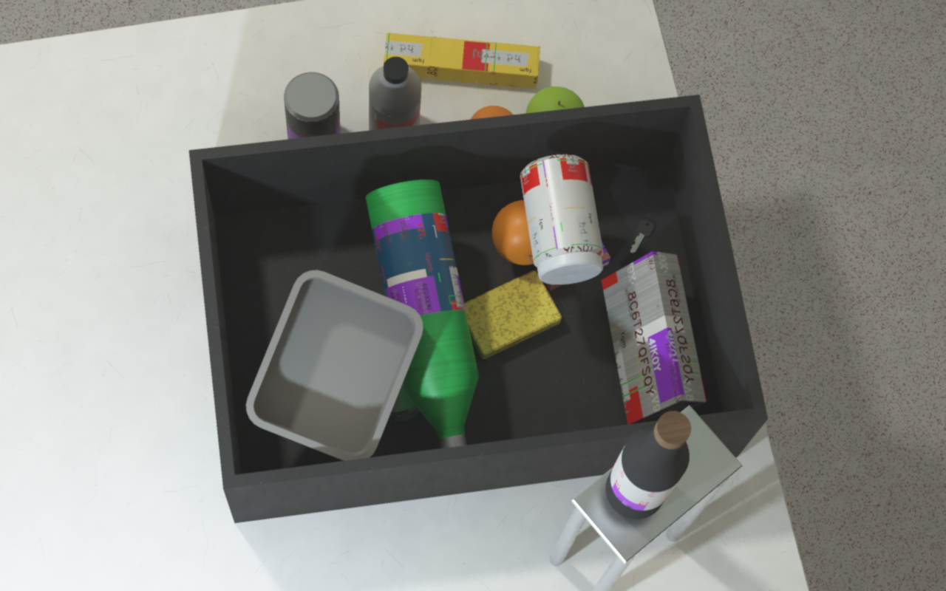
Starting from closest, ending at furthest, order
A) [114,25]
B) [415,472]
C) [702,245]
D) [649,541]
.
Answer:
[649,541] < [415,472] < [702,245] < [114,25]

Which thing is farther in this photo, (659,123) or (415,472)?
(659,123)

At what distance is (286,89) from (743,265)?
3.425 feet

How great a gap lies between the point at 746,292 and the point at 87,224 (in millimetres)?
1163

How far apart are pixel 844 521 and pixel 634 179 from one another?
2.686 feet

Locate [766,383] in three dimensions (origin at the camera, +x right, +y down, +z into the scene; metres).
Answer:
(0.472, 0.141, 2.778)

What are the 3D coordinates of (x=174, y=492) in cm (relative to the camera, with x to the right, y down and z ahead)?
(-34.7, 22.9, 201.5)

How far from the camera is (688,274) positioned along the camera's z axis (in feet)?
7.025

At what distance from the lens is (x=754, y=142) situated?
9.587 feet

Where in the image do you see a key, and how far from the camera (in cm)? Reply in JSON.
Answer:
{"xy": [642, 233], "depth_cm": 215.3}

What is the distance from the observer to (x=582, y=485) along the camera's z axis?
2.045 metres

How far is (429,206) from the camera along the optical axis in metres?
1.991

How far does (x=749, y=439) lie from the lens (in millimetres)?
1987

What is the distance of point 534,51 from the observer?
86.54 inches

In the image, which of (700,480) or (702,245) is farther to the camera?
(702,245)

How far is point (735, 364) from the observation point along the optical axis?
1.967 meters

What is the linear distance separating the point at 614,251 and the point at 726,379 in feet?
0.760

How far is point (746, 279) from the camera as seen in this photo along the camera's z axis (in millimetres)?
2837
